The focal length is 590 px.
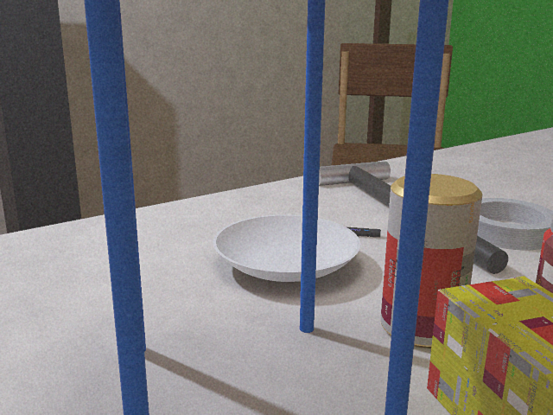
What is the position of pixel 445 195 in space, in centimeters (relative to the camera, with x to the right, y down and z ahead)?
(11.8, -0.8, 41.1)

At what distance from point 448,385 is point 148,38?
8.288 feet

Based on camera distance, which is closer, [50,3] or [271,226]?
[271,226]

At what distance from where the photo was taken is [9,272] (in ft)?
1.857

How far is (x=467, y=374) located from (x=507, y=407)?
0.119ft

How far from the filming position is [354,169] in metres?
0.832

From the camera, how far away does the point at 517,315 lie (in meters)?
0.346

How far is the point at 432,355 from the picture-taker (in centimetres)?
39.1

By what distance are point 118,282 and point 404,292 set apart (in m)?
0.133

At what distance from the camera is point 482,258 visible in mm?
569

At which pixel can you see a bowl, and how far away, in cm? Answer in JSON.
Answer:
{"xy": [282, 246], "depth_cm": 62.1}

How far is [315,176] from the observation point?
1.398 feet

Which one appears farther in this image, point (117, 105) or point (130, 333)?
point (130, 333)

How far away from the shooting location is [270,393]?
0.396 meters

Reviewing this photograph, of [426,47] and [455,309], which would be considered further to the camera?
[455,309]

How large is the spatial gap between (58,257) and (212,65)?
2.407 metres

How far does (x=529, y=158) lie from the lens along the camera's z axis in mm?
992

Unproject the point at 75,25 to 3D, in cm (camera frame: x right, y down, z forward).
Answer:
(-83.1, -75.2, 243.3)
